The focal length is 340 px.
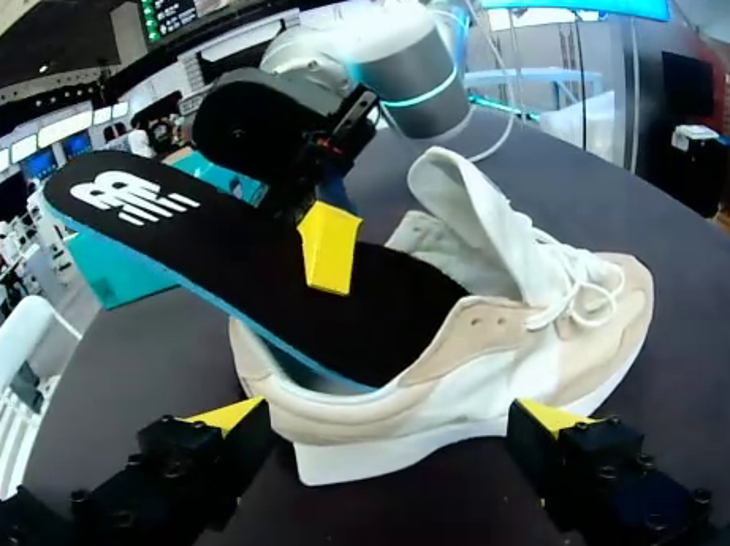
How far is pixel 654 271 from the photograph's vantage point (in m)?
0.245

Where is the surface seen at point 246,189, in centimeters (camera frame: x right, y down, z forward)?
(-20.2, -14.1, 53.1)

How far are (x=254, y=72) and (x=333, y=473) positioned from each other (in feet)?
0.836

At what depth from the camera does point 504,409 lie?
153mm

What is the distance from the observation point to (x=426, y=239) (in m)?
0.188

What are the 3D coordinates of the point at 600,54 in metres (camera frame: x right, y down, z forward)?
(1.772, -1.717, 1.684)

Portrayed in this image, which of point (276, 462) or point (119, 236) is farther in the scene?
point (276, 462)

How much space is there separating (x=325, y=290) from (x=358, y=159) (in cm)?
64.4

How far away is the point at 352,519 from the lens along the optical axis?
16.0 centimetres

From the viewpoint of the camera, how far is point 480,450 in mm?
178

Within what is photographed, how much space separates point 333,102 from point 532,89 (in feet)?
12.724

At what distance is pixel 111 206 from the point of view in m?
0.105

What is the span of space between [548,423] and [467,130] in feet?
2.688

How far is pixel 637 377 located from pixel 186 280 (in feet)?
0.914

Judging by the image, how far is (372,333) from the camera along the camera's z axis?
150 millimetres

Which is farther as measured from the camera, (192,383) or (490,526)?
(192,383)

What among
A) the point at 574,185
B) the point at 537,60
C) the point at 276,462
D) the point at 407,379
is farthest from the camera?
the point at 537,60

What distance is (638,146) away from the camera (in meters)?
1.284

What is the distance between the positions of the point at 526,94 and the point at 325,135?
4.211 metres

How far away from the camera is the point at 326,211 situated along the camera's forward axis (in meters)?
0.155

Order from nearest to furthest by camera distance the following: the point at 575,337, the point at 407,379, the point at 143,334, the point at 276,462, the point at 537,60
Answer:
the point at 407,379
the point at 575,337
the point at 276,462
the point at 143,334
the point at 537,60

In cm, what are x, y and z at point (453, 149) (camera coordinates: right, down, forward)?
(18.1, -25.8, 64.8)

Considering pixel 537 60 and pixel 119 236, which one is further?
pixel 537 60
